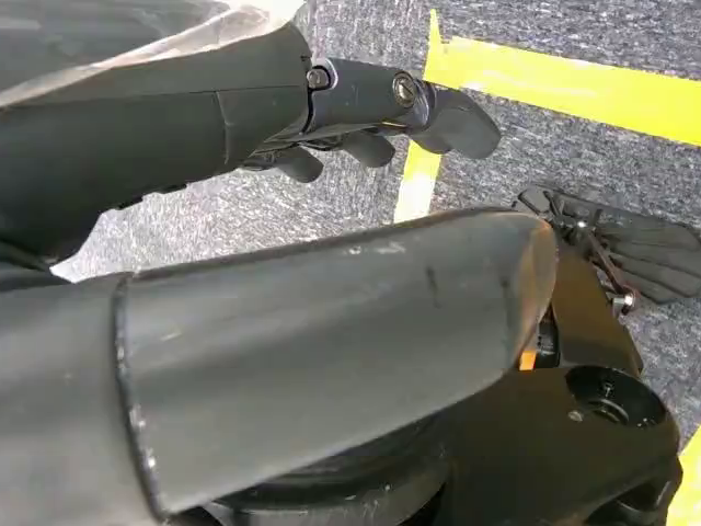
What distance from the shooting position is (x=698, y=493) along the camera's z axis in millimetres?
502

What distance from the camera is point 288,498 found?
106mm

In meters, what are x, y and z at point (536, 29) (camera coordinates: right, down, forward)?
(0.206, -0.260, 0.508)

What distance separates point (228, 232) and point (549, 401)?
2.783 feet

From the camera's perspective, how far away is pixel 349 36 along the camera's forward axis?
2.197ft

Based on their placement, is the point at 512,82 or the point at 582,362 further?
the point at 512,82

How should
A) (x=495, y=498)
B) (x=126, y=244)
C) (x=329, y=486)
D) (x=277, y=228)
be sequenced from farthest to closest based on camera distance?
(x=126, y=244) > (x=277, y=228) > (x=495, y=498) > (x=329, y=486)

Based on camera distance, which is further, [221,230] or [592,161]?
[221,230]

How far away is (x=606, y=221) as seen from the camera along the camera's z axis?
496 mm

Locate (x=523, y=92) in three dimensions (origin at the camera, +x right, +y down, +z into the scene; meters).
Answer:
(0.200, -0.197, 0.532)

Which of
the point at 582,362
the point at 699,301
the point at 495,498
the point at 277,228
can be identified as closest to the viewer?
the point at 495,498

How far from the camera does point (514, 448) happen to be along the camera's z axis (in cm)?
17.5

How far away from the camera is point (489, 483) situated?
16.0cm

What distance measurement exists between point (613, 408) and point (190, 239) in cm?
98.2

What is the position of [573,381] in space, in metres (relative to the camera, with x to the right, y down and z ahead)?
(0.113, 0.060, 0.229)

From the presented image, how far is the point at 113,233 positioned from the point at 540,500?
52.87 inches

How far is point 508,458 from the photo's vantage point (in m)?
0.171

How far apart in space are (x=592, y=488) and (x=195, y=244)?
0.995 meters

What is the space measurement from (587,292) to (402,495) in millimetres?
270

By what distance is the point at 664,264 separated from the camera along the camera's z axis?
0.469m

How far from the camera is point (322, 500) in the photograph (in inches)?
4.20

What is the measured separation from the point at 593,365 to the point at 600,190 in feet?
1.087

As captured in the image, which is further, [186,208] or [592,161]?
[186,208]
